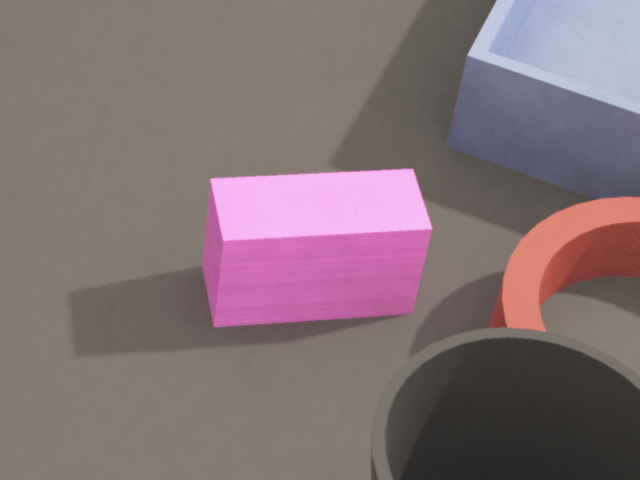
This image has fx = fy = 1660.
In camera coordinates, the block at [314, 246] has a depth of 0.462 m.
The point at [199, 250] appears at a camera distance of 0.500 m.
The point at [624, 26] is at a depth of 0.597 m.
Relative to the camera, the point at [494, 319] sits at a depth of 0.478 m.
